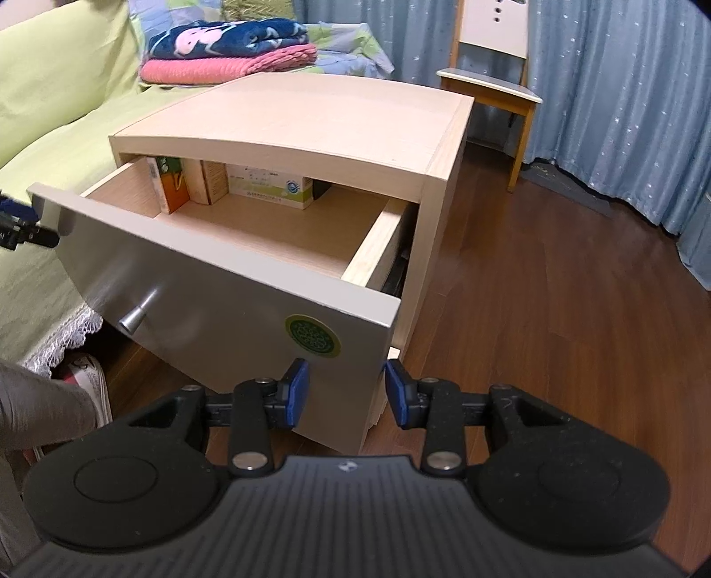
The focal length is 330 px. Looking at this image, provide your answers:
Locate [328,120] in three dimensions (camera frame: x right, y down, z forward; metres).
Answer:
(-0.020, -0.161, 0.297)

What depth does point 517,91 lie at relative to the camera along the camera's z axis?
0.940 m

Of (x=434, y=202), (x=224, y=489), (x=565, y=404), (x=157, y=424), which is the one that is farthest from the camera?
(x=565, y=404)

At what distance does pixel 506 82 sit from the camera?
1146mm

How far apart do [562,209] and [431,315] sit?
93.5 centimetres

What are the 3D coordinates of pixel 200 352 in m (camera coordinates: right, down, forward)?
(-0.103, 0.046, 0.211)

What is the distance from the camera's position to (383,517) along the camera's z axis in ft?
0.142

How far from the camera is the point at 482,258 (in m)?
0.934

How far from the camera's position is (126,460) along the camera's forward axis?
1.90 inches

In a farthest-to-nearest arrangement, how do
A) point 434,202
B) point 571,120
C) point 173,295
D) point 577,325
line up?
point 571,120, point 577,325, point 434,202, point 173,295

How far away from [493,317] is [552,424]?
76.8 cm

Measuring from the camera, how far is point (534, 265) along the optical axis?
0.925 metres

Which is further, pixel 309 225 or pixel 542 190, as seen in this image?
pixel 542 190

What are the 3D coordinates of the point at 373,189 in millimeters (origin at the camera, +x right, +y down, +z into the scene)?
(18, -70, 236)

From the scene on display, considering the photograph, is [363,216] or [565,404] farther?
[565,404]

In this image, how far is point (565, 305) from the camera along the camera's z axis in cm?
80.7

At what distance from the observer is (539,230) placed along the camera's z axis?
106.9cm

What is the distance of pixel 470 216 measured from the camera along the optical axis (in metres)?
1.100

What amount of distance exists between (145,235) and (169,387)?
0.561 meters

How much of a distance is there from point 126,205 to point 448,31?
1558 mm

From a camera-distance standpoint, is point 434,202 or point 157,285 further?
point 434,202

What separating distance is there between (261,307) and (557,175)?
5.920ft

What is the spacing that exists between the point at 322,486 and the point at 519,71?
1.733 m
